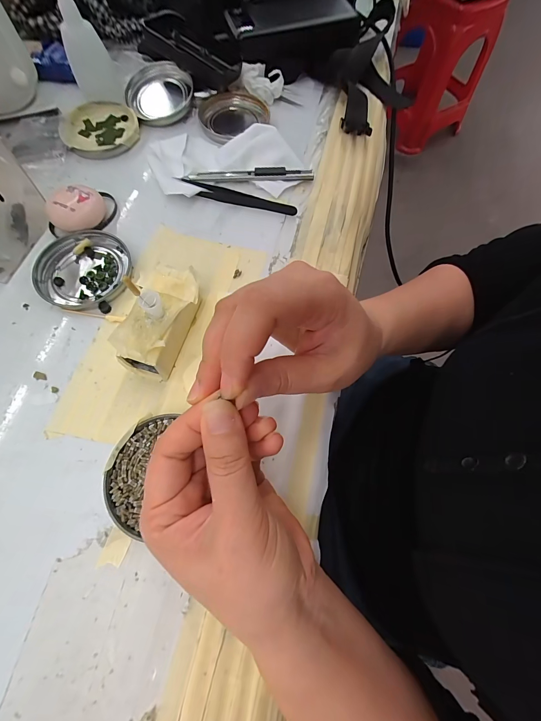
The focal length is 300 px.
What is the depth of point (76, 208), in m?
0.268
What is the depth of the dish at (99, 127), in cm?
33.0
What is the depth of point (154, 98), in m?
0.330
